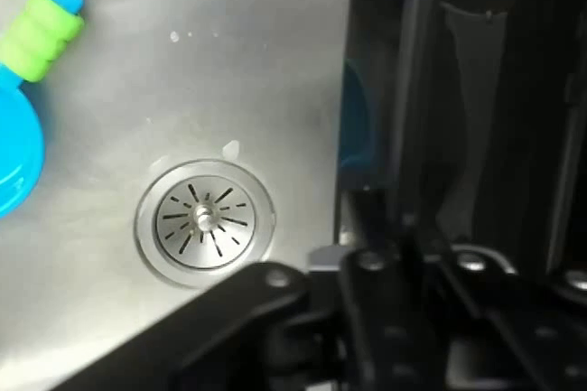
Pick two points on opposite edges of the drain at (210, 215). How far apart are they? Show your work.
True span ~ 11.2 cm
Opposite edges: (142, 249), (264, 190)
Apparent span = sqrt((264 - 142)**2 + (249 - 190)**2) = 136 px
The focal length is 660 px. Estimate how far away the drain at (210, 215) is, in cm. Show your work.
Depth = focal length * true span / apparent span = 660 * 11.2 / 136 = 54.4 cm
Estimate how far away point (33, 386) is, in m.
0.565
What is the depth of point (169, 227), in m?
0.543
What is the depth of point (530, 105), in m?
0.247
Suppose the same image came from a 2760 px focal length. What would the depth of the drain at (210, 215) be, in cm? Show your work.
Depth = focal length * true span / apparent span = 2760 * 11.2 / 136 = 227.3 cm
